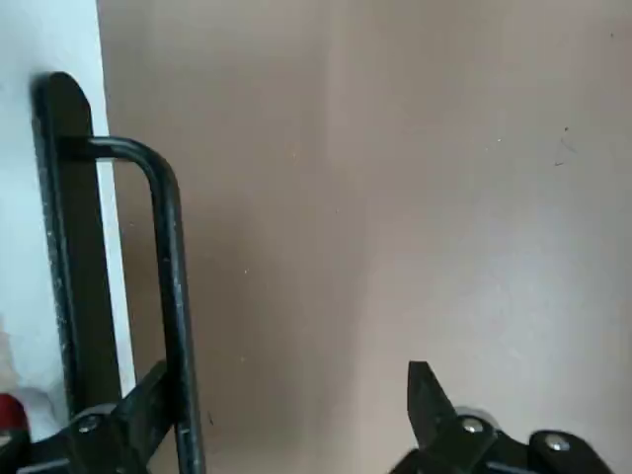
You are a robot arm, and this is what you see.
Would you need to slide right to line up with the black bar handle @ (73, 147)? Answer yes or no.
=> no
